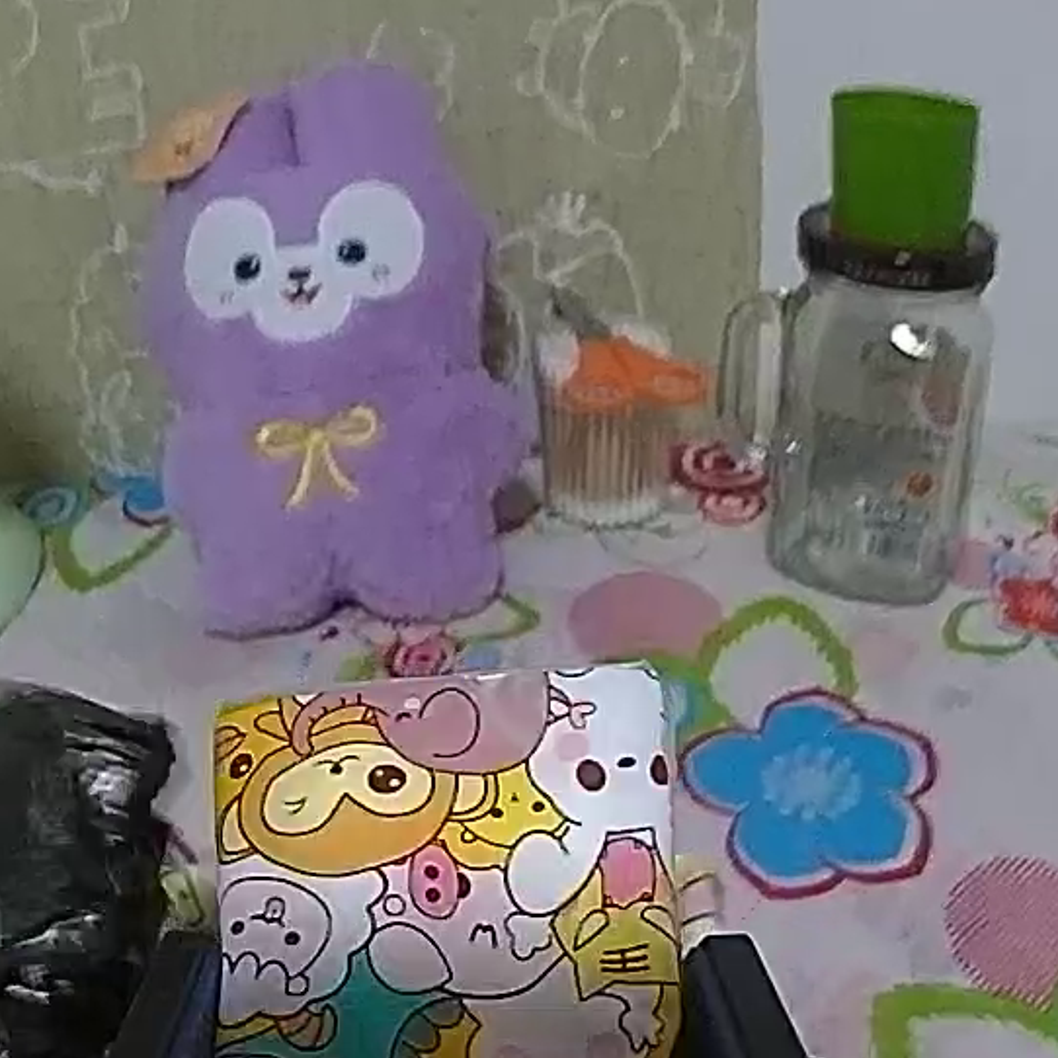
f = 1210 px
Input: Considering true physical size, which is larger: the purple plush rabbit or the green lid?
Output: The purple plush rabbit.
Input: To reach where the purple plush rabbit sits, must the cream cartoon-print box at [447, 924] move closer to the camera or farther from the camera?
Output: Farther.
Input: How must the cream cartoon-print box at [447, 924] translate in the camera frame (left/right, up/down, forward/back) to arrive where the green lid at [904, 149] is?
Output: Right: 5.8 in, up: 7.5 in, forward: 9.2 in.
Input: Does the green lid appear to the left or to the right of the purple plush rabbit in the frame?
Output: Right.
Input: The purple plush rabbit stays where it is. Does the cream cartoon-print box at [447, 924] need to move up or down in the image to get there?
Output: Up.
